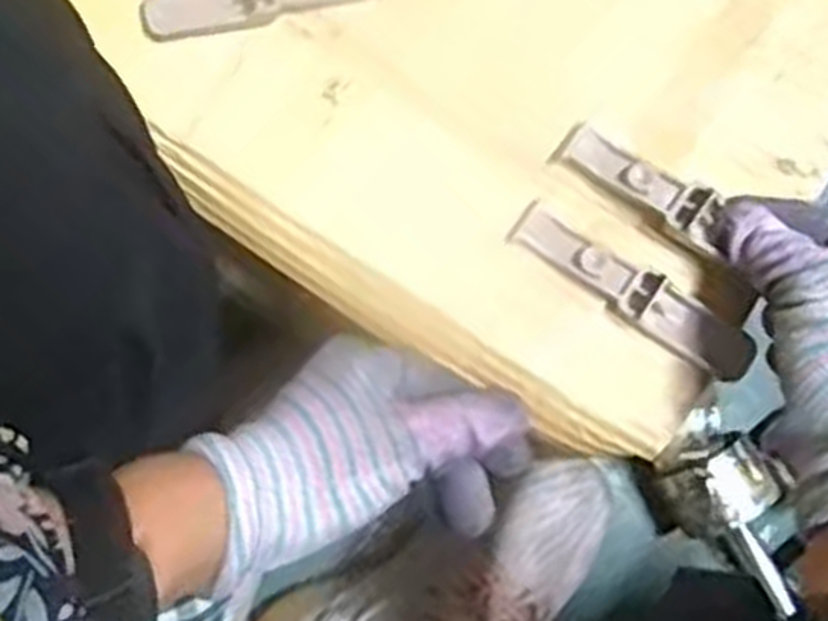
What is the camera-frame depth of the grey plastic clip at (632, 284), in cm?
42.0
